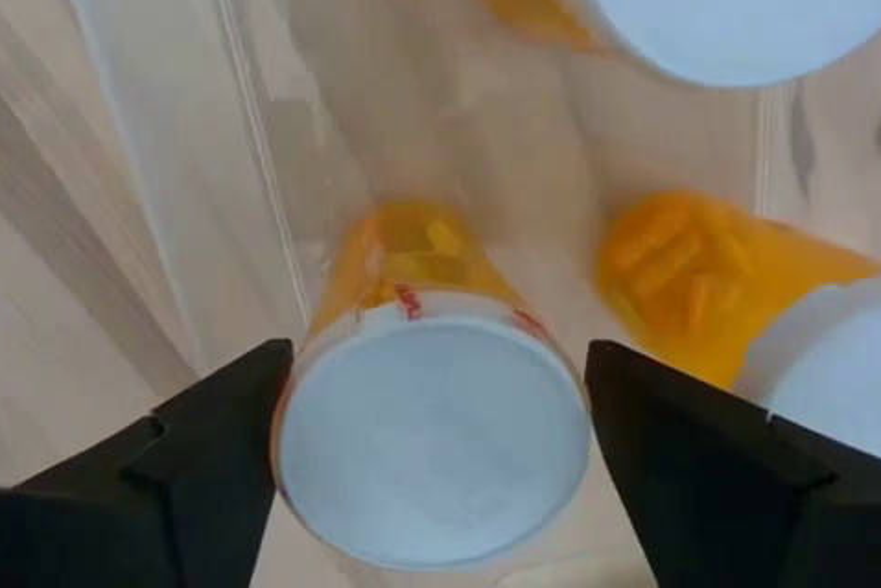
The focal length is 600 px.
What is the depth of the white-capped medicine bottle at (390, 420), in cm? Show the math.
True span ≈ 4.5 cm
Edge pixels: (287, 502), (529, 312)
Span in the image = √((529 - 287)² + (502 - 312)²) = 308 px
Depth = focal length · true span / span in the image = 600 · 4.5 / 308 = 8.8 cm
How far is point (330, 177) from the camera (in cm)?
14.5
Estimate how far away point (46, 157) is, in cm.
13.9
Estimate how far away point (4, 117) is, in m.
0.136
